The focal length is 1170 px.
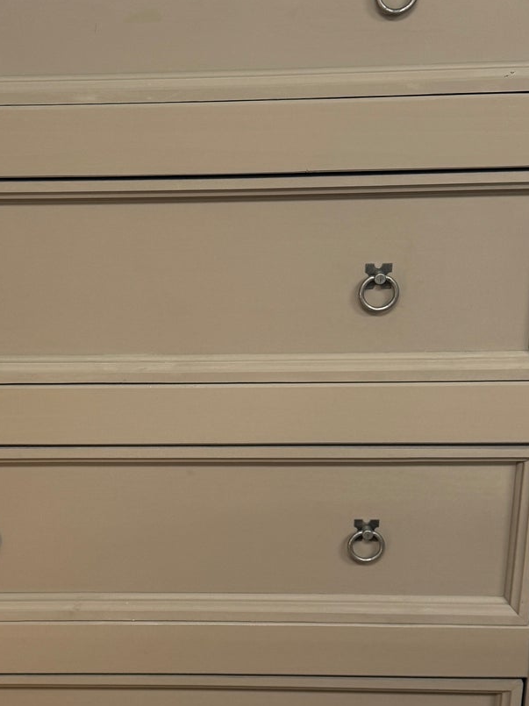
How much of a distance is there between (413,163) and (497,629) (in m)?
0.51

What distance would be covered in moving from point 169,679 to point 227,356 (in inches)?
14.9

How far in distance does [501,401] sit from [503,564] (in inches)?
7.5

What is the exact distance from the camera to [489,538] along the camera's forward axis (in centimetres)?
124

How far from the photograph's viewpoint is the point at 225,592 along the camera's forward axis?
1249 millimetres

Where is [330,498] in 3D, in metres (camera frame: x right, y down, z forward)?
(0.07, 0.15, 1.22)

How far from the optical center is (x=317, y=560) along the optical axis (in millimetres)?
1241

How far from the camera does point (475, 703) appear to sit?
1306 millimetres

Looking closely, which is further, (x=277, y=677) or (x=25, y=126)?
(x=277, y=677)

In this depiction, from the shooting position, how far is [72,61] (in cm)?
106

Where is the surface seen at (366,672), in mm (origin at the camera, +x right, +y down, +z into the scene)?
(108, 344, 1275)

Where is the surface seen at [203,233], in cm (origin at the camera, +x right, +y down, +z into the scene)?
(-6, -11, 111)

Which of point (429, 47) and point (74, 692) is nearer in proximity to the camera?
point (429, 47)

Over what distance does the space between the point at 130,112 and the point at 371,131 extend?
0.22m

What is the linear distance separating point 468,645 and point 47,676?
46 cm

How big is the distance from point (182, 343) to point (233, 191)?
16 cm

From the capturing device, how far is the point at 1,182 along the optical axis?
108cm

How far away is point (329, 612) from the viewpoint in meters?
1.25

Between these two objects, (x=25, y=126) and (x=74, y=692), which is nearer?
(x=25, y=126)

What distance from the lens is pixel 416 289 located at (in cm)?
114

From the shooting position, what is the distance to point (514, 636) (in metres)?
1.26
